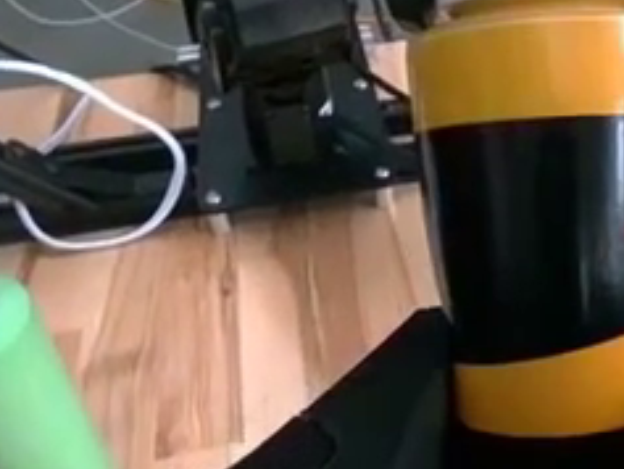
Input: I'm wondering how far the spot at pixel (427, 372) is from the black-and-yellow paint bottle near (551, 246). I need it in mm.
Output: 18 mm
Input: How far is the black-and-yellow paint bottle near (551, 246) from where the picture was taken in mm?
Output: 86 mm
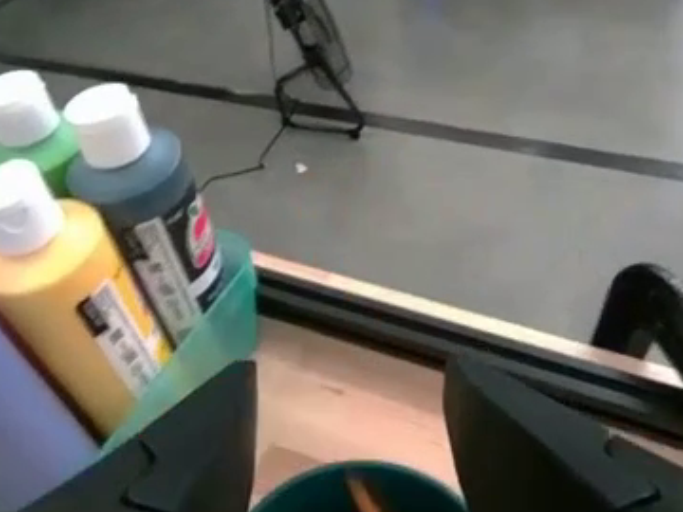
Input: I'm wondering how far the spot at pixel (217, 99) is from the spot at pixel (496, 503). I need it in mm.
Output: 2170 mm
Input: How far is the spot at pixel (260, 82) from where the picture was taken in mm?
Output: 2161 mm
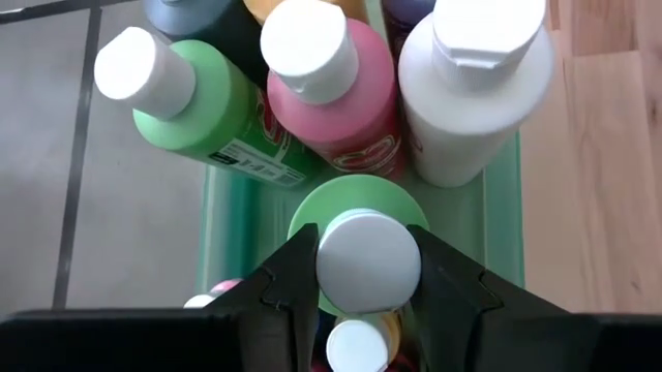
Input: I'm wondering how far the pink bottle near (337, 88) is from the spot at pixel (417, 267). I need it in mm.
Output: 60 mm
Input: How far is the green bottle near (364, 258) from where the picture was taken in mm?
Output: 85 mm
